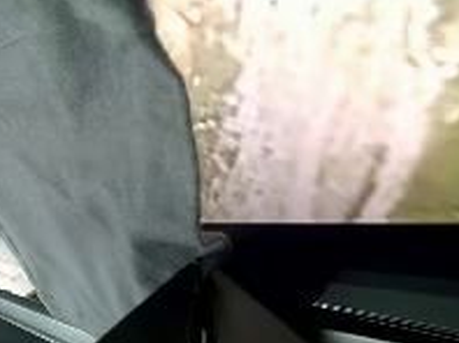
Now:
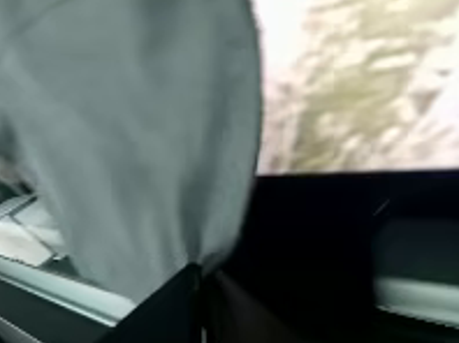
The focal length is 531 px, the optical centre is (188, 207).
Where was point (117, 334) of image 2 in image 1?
on the gripper
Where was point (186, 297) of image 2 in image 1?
on the gripper
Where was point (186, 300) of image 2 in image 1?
on the gripper
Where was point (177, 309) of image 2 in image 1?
on the gripper
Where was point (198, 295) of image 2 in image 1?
on the gripper
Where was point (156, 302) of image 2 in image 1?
on the gripper
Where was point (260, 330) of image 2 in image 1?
on the gripper
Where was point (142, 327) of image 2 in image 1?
on the gripper
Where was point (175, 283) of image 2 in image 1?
on the gripper
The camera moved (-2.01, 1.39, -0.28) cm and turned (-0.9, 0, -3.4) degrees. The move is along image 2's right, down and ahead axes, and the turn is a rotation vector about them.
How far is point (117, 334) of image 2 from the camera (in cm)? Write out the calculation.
In image 1: it moves with the camera, so can't triangulate
Depth ~ 11.3 cm
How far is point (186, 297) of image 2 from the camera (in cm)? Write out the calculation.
In image 1: it moves with the camera, so can't triangulate
Depth ~ 13.5 cm
